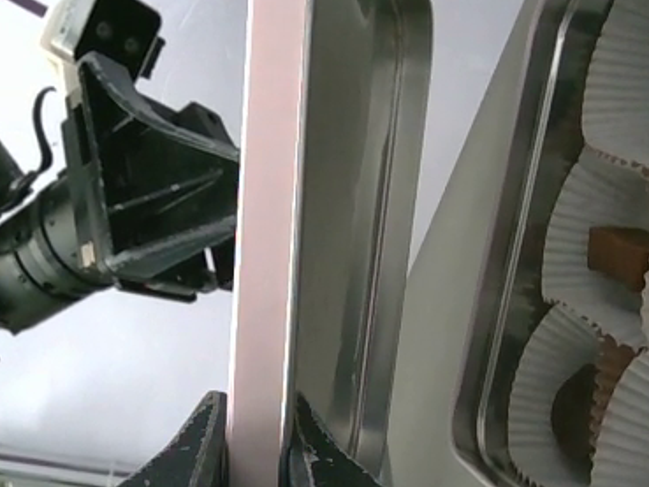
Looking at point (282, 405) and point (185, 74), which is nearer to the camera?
point (282, 405)

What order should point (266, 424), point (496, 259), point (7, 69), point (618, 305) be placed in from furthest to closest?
1. point (7, 69)
2. point (496, 259)
3. point (618, 305)
4. point (266, 424)

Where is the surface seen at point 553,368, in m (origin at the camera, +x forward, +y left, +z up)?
(0.267, -0.087, -0.048)

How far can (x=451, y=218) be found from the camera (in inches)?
18.93

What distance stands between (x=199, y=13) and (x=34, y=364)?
40.6 cm

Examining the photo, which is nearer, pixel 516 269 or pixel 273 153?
pixel 273 153

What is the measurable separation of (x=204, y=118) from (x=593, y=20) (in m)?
0.178

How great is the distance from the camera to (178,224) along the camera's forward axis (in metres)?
0.276

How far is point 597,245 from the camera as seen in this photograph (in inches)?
9.82

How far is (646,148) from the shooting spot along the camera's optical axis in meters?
0.236

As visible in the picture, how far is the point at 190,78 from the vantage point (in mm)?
526

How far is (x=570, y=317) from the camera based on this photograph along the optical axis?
0.262 m

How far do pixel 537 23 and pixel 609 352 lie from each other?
125 mm

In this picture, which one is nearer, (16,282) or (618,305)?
(618,305)

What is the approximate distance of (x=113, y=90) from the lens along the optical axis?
0.293 metres

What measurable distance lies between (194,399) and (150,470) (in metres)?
0.668

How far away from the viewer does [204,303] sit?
0.662 m

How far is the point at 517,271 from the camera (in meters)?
0.276

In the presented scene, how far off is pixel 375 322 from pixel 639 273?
9.7 centimetres

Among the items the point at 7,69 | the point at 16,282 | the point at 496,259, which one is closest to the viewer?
the point at 496,259

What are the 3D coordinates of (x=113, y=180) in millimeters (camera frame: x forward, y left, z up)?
(289, 89, 26)

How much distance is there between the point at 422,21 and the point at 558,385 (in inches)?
5.82

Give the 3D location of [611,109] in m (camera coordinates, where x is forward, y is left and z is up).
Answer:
(0.254, -0.100, 0.046)
